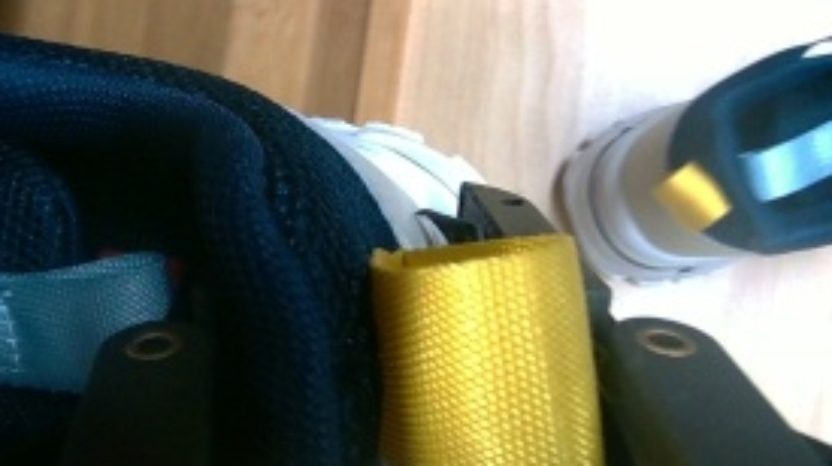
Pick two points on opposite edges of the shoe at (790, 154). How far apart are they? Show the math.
Real size ~ 6.9 cm
Endpoints: (750, 68), (831, 241)
Apparent size = sqrt((831 - 750)**2 + (241 - 68)**2) = 191 px
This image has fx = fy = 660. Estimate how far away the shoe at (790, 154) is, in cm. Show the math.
Depth = focal length * real size / apparent size = 660 * 6.9 / 191 = 23.8 cm
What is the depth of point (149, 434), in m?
0.064
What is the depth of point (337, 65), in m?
0.351
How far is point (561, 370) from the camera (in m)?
0.074
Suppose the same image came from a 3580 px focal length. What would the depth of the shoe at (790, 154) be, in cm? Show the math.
Depth = focal length * real size / apparent size = 3580 * 6.9 / 191 = 129.3 cm
